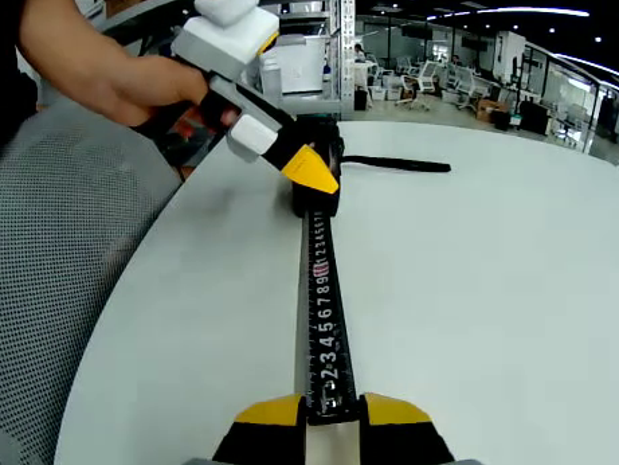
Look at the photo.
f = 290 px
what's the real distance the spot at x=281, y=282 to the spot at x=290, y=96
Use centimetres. distance from the spot at x=281, y=282 to the spot at x=290, y=96 is roughly 112.8 cm
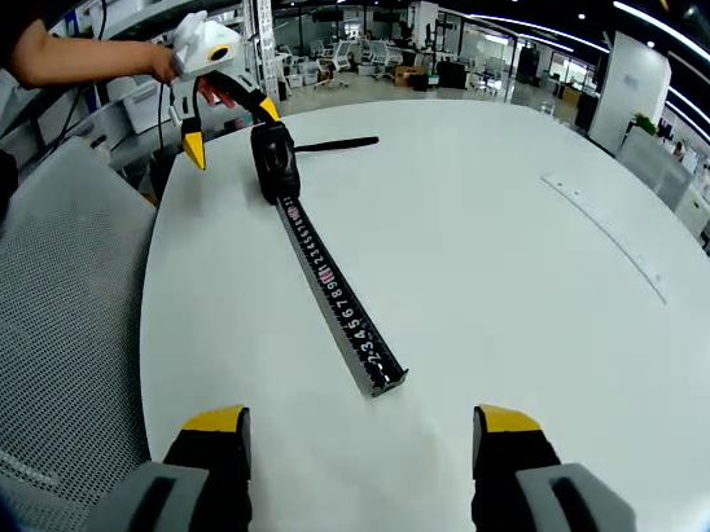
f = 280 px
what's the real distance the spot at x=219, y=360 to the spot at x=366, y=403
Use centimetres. distance from the spot at x=219, y=360 to the spot at x=366, y=403 is roughly 11.4 cm
